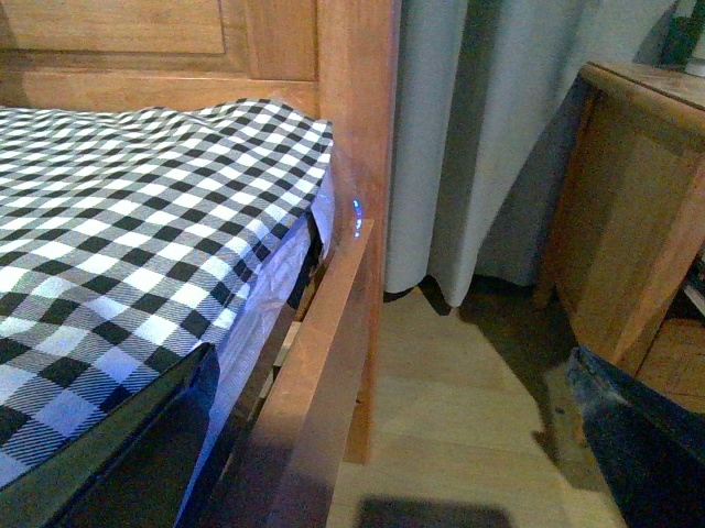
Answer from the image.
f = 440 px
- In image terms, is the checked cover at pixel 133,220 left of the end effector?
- yep
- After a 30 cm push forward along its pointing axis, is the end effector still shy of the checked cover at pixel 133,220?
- nope
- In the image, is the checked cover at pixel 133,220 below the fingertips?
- nope
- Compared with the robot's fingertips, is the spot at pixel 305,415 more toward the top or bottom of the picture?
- bottom
